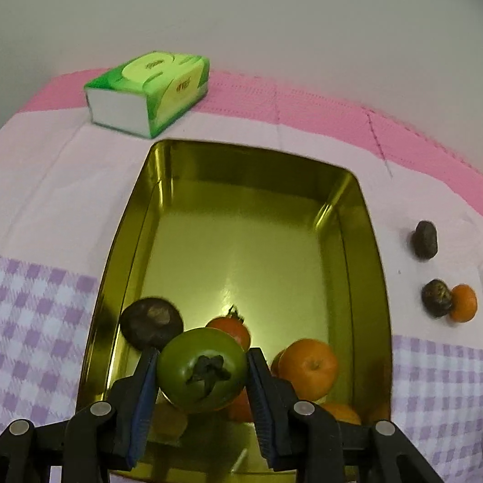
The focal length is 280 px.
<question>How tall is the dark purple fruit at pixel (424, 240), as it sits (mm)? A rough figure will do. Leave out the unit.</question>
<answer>27</answer>
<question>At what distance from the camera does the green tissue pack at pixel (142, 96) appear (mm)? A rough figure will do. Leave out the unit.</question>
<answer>227</answer>
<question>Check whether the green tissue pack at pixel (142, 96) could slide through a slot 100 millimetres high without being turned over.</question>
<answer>yes</answer>
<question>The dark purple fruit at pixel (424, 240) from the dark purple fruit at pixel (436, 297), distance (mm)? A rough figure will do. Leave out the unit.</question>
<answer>58</answer>
